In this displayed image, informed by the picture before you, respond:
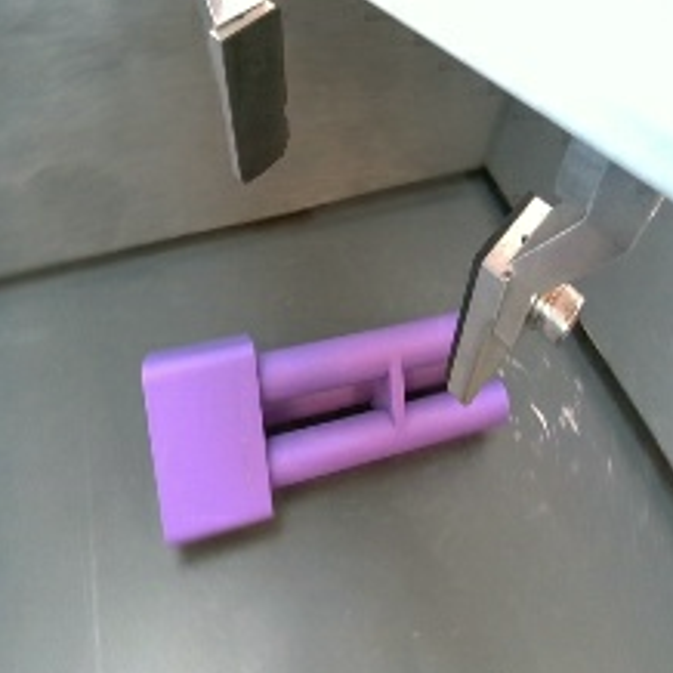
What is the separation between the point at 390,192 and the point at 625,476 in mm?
173

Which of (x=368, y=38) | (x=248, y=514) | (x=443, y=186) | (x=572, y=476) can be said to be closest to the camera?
(x=248, y=514)

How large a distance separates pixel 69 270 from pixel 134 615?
0.146 meters

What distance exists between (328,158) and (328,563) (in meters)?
0.171

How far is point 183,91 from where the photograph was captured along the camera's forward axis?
0.255 m

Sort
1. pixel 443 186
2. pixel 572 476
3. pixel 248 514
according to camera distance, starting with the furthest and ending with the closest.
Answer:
pixel 443 186
pixel 572 476
pixel 248 514

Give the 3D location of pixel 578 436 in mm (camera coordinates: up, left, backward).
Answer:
(-37, -118, -235)

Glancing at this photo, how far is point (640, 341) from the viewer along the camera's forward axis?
0.777 ft

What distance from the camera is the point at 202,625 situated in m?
0.183

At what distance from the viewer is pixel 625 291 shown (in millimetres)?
246

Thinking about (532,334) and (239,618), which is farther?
(532,334)

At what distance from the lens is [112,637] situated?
179 millimetres

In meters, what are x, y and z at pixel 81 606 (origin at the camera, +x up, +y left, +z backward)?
(-0.078, 0.098, -0.183)

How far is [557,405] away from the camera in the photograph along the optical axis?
0.243m

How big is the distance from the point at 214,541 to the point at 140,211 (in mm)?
140

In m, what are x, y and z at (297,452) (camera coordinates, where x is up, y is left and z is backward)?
(-0.035, 0.015, -0.192)

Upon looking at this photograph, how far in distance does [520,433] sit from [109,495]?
189 mm

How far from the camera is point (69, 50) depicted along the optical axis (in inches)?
9.35

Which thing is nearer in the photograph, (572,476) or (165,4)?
(572,476)

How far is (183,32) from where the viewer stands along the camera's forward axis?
0.251 m

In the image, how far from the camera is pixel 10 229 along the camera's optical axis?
24.2 cm

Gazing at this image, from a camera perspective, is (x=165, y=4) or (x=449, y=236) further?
(x=449, y=236)

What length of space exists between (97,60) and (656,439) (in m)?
0.306
